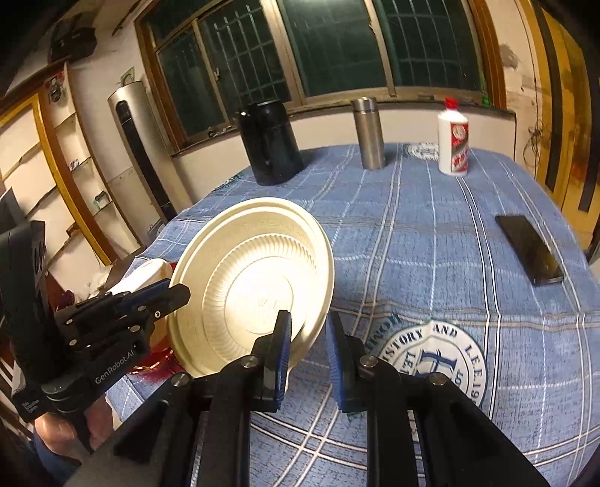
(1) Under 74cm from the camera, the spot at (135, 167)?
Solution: nope
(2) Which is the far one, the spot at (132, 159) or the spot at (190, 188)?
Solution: The spot at (190, 188) is further away.
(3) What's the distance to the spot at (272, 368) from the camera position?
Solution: The depth is 7.8cm.
